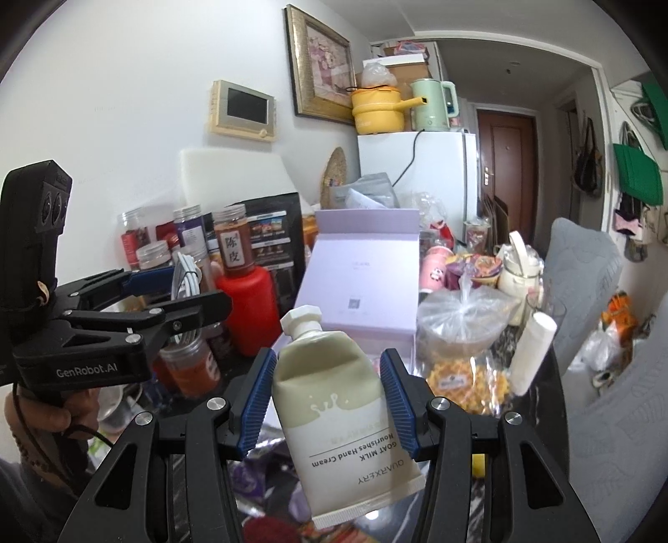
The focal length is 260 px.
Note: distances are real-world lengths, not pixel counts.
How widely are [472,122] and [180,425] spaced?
397.9 centimetres

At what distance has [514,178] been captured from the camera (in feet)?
8.824

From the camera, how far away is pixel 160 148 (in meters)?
0.405

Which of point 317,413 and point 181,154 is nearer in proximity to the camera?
point 317,413

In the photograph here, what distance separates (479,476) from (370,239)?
46.5cm

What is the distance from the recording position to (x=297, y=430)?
0.309 feet

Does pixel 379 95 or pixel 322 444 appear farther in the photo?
pixel 379 95

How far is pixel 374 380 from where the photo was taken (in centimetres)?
10.8

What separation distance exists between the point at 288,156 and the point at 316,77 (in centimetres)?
36.4

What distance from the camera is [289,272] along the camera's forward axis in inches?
20.25

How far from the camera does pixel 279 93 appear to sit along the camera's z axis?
25.78 inches

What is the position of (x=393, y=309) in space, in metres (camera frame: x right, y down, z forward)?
(0.109, 0.041, 0.424)

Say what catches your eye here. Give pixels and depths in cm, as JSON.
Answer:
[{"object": "cream hand cream tube", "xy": [342, 414], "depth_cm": 9.8}]

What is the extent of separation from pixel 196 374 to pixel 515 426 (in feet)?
1.310

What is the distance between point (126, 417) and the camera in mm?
282

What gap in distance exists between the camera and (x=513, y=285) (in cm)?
40.8

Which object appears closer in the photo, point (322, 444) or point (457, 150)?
point (322, 444)

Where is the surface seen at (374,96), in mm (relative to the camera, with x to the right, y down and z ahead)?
(184, -757, 818)
